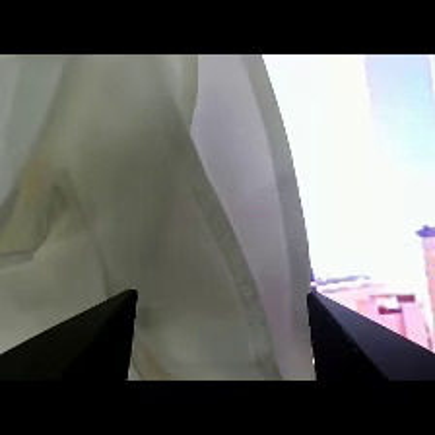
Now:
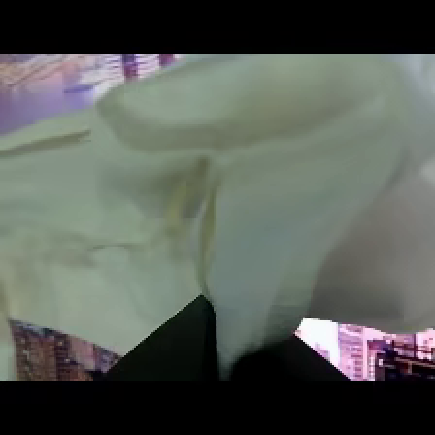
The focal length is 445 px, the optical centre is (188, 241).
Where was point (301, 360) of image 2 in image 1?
on the gripper
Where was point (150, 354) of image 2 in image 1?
on the gripper
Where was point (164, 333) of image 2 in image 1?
on the gripper
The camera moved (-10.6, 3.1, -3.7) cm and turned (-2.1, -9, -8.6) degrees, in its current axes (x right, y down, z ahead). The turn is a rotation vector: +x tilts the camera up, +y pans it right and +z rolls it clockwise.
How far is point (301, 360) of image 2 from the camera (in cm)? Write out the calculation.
In image 1: it moves with the camera, so can't triangulate
Depth ~ 11.2 cm
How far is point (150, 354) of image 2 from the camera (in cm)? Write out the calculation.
In image 1: it moves with the camera, so can't triangulate
Depth ~ 11.4 cm
